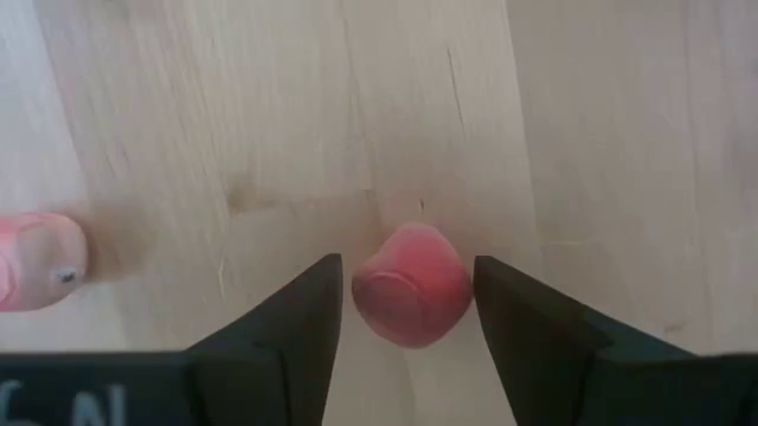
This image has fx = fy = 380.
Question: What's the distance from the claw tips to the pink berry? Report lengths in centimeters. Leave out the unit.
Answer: 1.2

